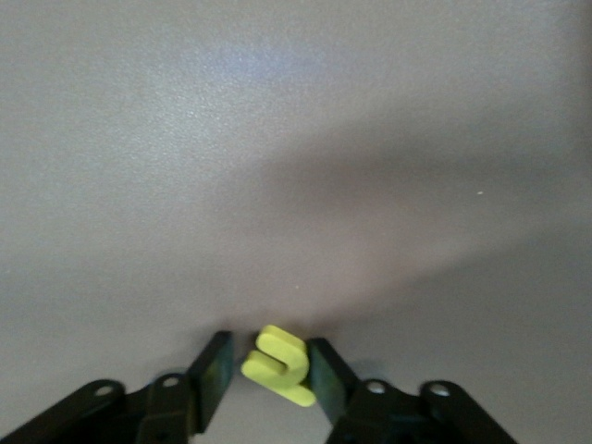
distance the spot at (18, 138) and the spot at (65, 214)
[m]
My estimate is 0.035 meters.
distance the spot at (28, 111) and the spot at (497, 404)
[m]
My estimate is 0.226 meters.
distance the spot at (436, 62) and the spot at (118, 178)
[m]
My estimate is 0.127 meters.
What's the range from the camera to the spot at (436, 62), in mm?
About 122 millimeters from the camera.
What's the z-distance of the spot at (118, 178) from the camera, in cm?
The spot at (118, 178) sits about 14.3 centimeters away.
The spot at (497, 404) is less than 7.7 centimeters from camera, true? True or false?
false
